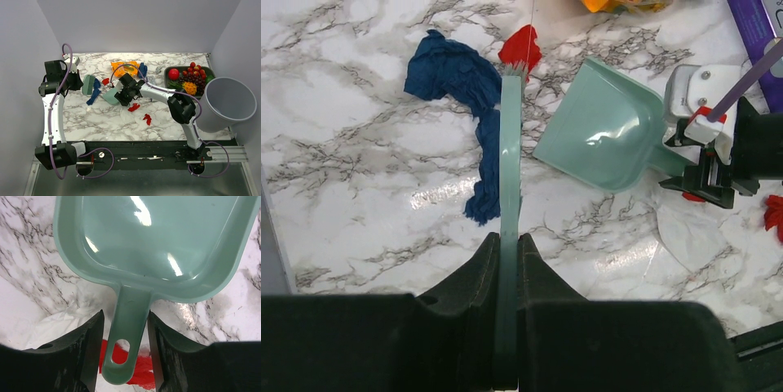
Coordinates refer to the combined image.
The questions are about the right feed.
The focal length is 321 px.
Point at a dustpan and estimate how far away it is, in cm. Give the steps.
Pixel: (603, 131)
Endpoints: (596, 186), (650, 90)
Size in pixels = √((650 - 596)² + (186 - 90)²) = 110 px
Actual size ≈ 13.7 cm
Distance = focal length × actual size / size in pixels = 321 × 13.7 / 110 = 40.0 cm
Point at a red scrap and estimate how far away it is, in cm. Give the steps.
Pixel: (522, 45)
Endpoints: (511, 63), (536, 34)
Size in pixels = √((536 - 511)² + (63 - 34)²) = 38 px
Actual size ≈ 4.9 cm
Distance = focal length × actual size / size in pixels = 321 × 4.9 / 38 = 41.4 cm
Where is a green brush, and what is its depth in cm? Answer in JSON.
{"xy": [511, 147], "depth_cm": 14.9}
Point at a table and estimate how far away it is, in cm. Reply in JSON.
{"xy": [359, 205], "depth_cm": 37.5}
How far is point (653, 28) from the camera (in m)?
0.413
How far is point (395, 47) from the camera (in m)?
0.380
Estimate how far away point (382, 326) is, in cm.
3.3
